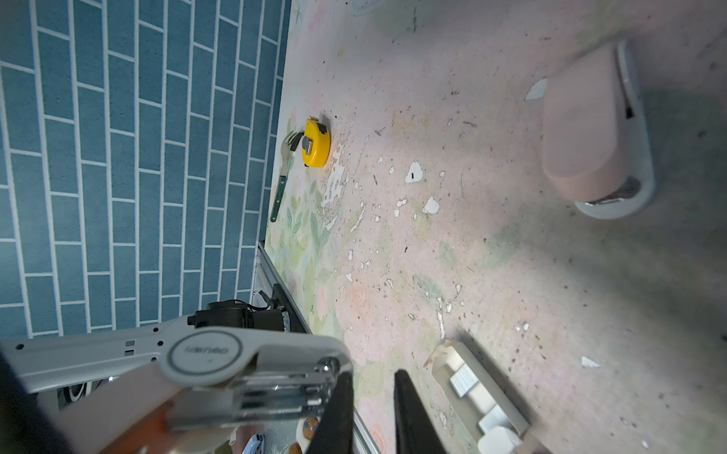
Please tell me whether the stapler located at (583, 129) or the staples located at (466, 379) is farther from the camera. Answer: The staples.
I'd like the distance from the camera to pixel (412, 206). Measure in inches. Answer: 8.8 inches.
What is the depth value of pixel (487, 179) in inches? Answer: 6.6 inches.
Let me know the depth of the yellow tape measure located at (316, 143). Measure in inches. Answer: 13.8 inches.
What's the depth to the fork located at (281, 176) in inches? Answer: 20.2 inches.
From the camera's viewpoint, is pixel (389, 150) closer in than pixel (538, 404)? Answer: No.
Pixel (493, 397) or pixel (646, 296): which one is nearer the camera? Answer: Pixel (646, 296).
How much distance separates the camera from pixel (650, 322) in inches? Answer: 4.2 inches.
